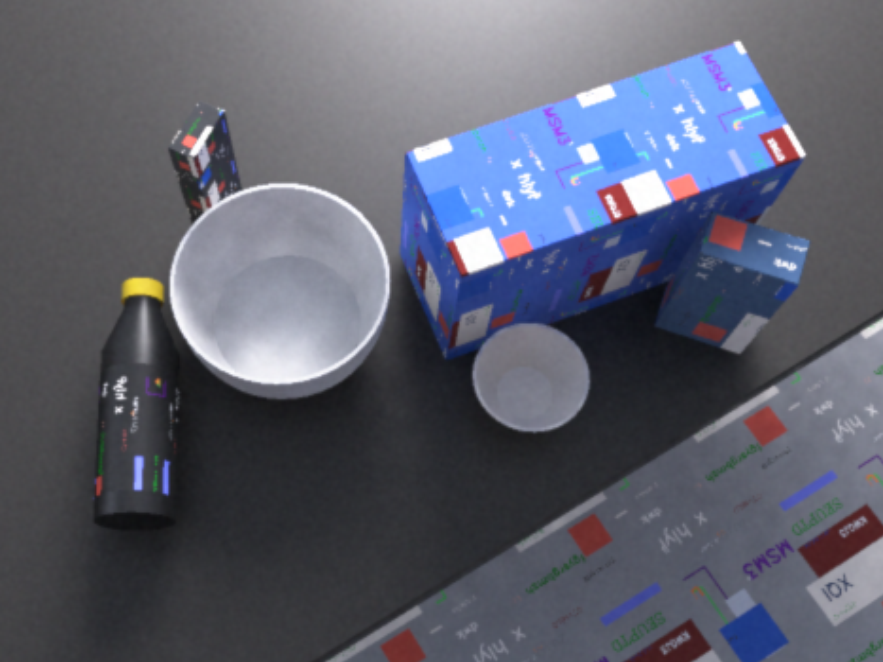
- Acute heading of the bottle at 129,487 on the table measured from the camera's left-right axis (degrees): 87
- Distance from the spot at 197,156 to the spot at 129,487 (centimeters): 22.9
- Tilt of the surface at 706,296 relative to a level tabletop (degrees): 90
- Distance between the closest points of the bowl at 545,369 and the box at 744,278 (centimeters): 7.3
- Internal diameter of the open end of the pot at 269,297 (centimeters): 14.6
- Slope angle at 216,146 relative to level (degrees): 90
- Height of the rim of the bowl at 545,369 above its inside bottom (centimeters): 3.3
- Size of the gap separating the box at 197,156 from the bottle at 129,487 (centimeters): 6.4
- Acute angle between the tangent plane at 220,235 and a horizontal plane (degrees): 80
